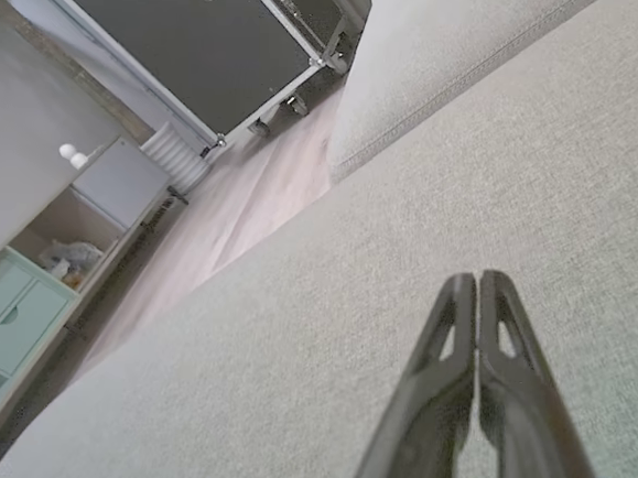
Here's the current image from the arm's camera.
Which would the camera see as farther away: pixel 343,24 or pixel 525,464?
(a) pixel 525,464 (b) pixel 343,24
(b)
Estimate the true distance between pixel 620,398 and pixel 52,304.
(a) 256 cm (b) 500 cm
(a)
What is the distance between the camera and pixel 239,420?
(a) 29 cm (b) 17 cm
(a)
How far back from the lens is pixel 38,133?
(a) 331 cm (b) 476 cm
(a)
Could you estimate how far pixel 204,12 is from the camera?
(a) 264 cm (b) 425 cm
(a)
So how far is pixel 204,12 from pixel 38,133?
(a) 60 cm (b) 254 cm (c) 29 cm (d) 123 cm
(d)
